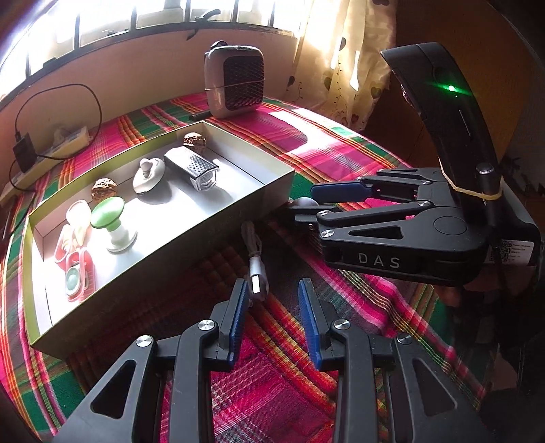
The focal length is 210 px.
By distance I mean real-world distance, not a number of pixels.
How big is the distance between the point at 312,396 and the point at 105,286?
0.131 meters

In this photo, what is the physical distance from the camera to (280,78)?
0.602 meters

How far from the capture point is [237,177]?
20.9cm

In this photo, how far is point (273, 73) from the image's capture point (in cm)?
56.5

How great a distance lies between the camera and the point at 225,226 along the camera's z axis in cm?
14.0

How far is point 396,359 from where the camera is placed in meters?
0.056

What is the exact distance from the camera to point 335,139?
12.27 inches

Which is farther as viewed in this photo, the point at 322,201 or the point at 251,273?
the point at 322,201

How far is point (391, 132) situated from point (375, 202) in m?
0.836

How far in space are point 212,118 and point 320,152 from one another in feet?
0.668

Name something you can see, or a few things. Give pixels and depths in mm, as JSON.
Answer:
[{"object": "heart-printed curtain", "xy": [344, 57], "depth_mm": 509}]

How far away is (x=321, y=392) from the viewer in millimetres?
94

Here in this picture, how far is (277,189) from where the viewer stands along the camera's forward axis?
166mm

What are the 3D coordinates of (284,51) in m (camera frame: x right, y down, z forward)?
(0.041, -0.613, 0.519)

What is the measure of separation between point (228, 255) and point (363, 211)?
0.096m

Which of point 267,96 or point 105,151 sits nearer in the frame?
point 105,151

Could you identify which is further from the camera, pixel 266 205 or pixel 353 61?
pixel 353 61

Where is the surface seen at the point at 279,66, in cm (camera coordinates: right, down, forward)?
(2.4, -56.5, 55.8)
